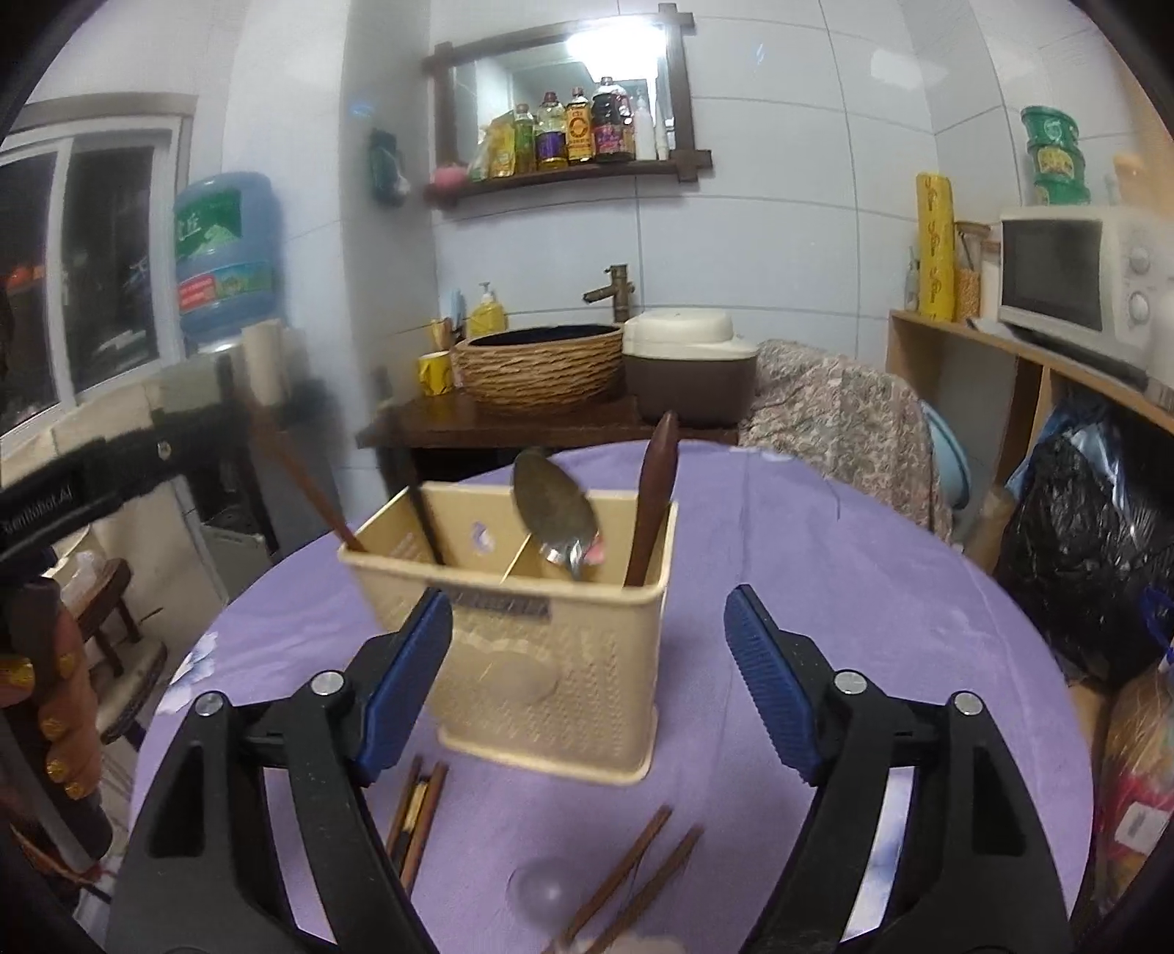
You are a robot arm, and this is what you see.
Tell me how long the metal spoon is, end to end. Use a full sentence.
Measured end to end, the metal spoon is approximately 2.6 inches.
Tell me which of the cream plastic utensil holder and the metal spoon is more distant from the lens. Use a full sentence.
Seen from the camera, of the cream plastic utensil holder and the metal spoon the further one is the metal spoon.
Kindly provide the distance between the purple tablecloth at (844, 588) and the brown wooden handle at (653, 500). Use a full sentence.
distance from the purple tablecloth to the brown wooden handle is roughly 10.0 inches
